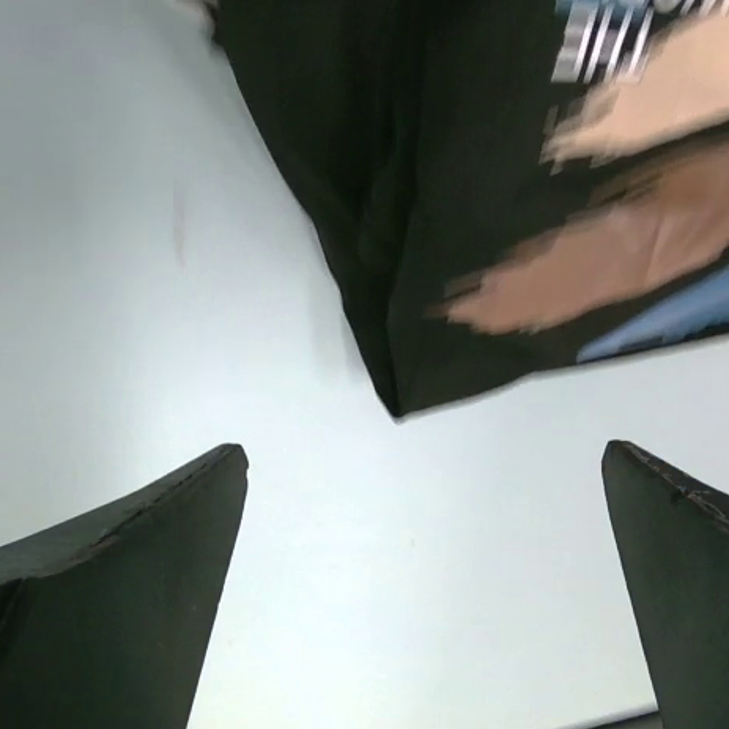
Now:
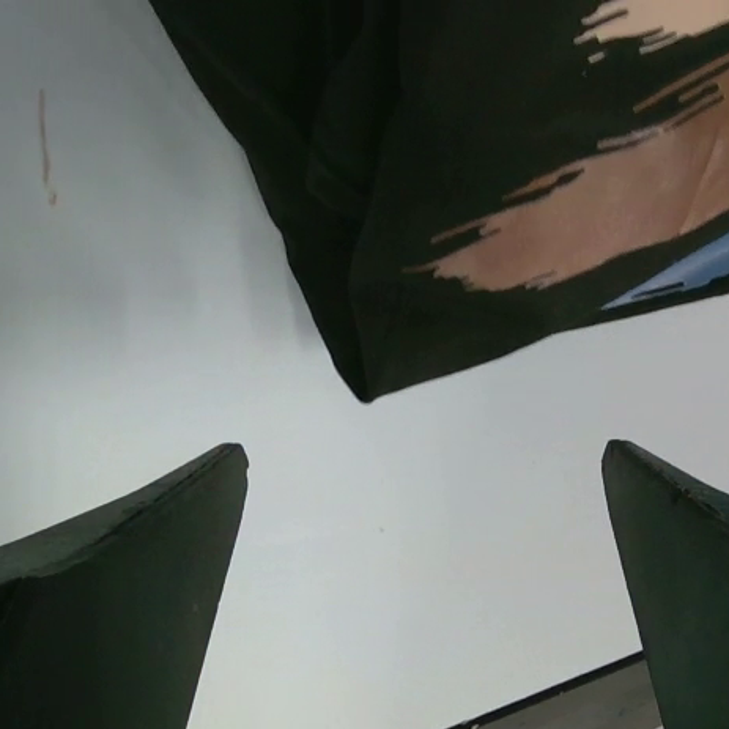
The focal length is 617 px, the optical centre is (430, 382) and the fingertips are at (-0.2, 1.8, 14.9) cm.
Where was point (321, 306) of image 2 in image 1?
[366, 342]
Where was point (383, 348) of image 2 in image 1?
[412, 375]
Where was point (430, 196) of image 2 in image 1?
[443, 261]
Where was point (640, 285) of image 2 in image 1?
[618, 332]
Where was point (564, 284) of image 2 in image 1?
[551, 330]
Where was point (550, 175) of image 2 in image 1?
[531, 241]
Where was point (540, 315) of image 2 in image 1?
[535, 354]
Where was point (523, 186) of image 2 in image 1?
[511, 251]
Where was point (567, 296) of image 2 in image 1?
[555, 339]
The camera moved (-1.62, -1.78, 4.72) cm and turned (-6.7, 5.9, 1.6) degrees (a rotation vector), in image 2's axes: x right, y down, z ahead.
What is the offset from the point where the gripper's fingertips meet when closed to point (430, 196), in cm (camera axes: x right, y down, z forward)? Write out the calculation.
Same point in image 1: (443, 261)
Lens distortion: small
Corrected for the turn = (443, 261) rotated by (6.7, -5.9, -1.6) degrees = (374, 184)
Parallax in x = 374 - 430 = -56 px
Pixels from centre = 374 - 430 = -56 px
Depth = (focal length · move right - pixels from centre · move ahead) / parallax = (617 · (-1.62) - (-56) · 4.72) / (-56) = (-999.54 - (-264.32)) / (-56) = -735.22 / (-56) = 13.1 cm
Right of the camera = (x - centre x) · depth / focal length = (430 - 430) · 13.1 / 617 = 0.0 cm
Down from the camera = (y - centre y) · depth / focal length = (196 - 382) · 13.1 / 617 = -3.9 cm
Offset = (right, down, depth) - fingertips = (0.0, -3.9, 13.1) - (-0.2, 1.8, 14.9) = (0.2, -5.7, -1.8) cm
Between the fingers? no
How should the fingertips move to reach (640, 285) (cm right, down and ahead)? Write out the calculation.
Same point in image 1: (618, 332)
Lens distortion: small
Corrected for the turn = (618, 332) rotated by (6.7, -5.9, -1.6) degrees = (550, 256)
Parallax in x = 550 - 640 = -90 px
Pixels from centre = 550 - 430 = 120 px
Depth = (focal length · move right - pixels from centre · move ahead) / parallax = (617 · (-1.62) - 120 · 4.72) / (-90) = (-999.54 - 566.4) / (-90) = -1565.94 / (-90) = 17.4 cm
Right of the camera = (x - centre x) · depth / focal length = (640 - 430) · 17.4 / 617 = 5.9 cm
Down from the camera = (y - centre y) · depth / focal length = (285 - 382) · 17.4 / 617 = -2.7 cm
Offset = (right, down, depth) - fingertips = (5.9, -2.7, 17.4) - (-0.2, 1.8, 14.9) = (6.1, -4.5, 2.5) cm
Between the fingers? no
